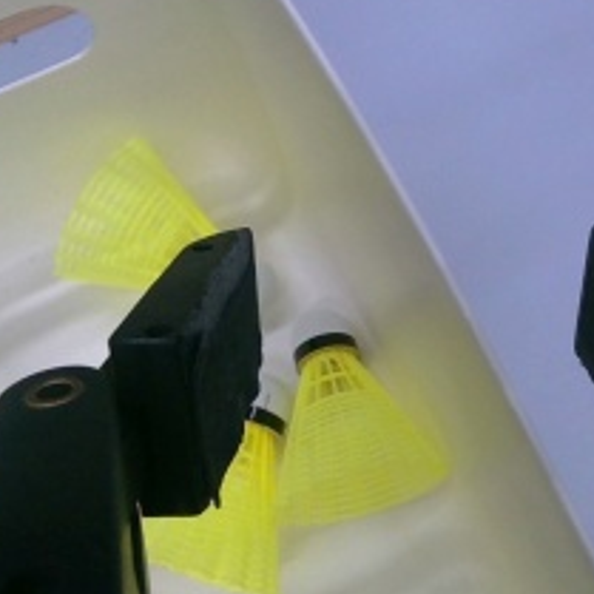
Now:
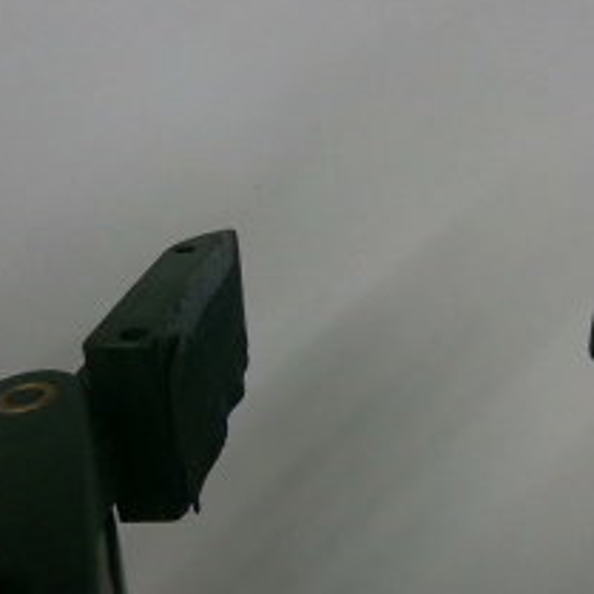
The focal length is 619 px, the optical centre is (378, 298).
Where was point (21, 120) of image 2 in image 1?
[494, 251]
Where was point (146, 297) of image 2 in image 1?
on the gripper
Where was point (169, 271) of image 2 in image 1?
on the gripper
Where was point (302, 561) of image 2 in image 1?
out of view
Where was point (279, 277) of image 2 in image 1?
out of view
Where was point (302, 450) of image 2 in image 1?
out of view
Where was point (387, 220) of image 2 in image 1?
out of view
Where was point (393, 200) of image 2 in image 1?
out of view
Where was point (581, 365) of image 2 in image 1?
out of view
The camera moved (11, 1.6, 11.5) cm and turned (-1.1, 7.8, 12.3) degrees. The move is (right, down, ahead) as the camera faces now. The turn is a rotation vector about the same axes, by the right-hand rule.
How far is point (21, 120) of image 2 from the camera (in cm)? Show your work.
Match in image 1: (494, 251)
Lens distortion: small
With the camera's turn undone = (494, 251) rotated by (1.1, -7.8, -12.3) degrees = (395, 225)
Parallax in x = 395 − 21 = 374 px
Pixels from centre = 395 − 378 = 17 px
Depth = (focal length × move right − pixels from centre × move ahead) / parallax = (619 × 11 − 17 × 11.5) / 374 = (6809 − 195.5) / 374 = 6613.5 / 374 = 17.7 cm
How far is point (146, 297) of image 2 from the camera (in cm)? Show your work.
Match in image 1: it moves with the camera, so can't triangulate
Depth by eye ≈ 8.4 cm
